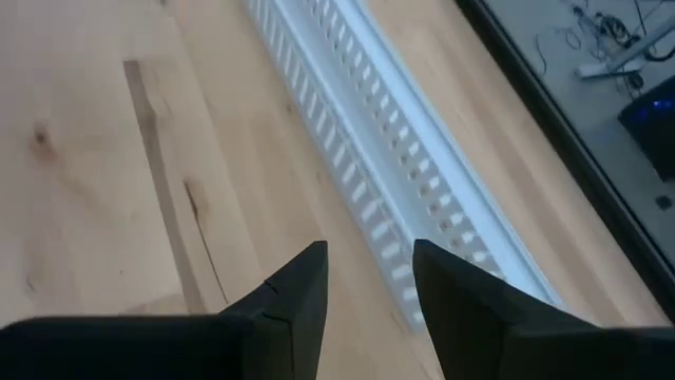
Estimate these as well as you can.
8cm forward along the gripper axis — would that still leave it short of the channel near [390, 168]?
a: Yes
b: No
a
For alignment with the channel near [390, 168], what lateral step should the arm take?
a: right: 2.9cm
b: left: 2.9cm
a
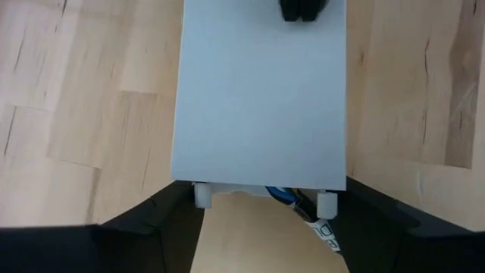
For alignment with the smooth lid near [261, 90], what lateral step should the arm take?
left: 0.5cm
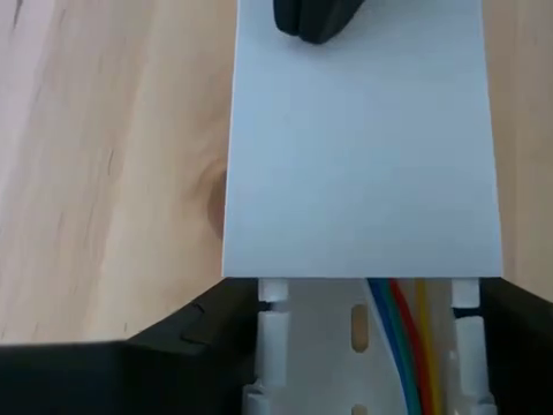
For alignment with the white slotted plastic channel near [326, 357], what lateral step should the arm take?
left: 1.1cm
